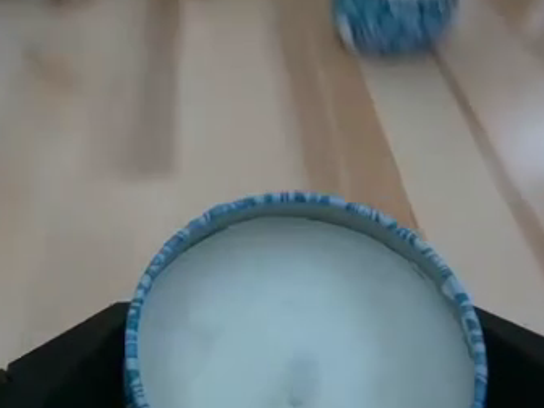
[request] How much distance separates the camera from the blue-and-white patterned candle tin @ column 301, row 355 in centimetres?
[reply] 9.1
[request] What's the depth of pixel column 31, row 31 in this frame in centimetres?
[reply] 31.9
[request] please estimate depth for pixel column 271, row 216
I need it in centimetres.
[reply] 10.6
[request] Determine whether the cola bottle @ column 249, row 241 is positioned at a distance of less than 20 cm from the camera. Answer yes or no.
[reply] not in frame
